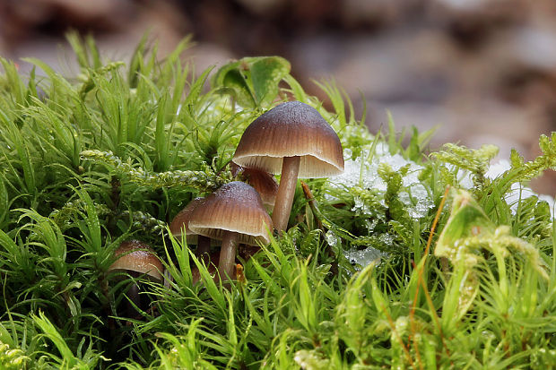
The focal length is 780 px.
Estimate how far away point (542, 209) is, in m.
0.173
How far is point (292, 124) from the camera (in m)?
0.155
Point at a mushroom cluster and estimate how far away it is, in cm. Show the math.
Location: (241, 200)
Endpoints: (128, 296), (325, 123)
Size in the image = sqrt((325 - 128)^2 + (296 - 123)^2) = 262 px
True size: about 5.2 cm
Distance = focal length * true size / size in the image = 780 * 5.2 / 262 = 15.5 cm
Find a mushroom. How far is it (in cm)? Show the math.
Location: (290, 150)
Endpoints: (274, 226), (303, 103)
Size in the image = sqrt((303 - 274)^2 + (226 - 103)^2) = 126 px
True size: about 2.5 cm
Distance = focal length * true size / size in the image = 780 * 2.5 / 126 = 15.5 cm
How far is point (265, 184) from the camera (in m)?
0.172
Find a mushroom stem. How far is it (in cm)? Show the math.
Location: (285, 193)
Endpoints: (278, 230), (292, 157)
Size in the image = sqrt((292 - 278)^2 + (230 - 157)^2) = 74 px
True size: about 1.6 cm
Distance = focal length * true size / size in the image = 780 * 1.6 / 74 = 16.9 cm
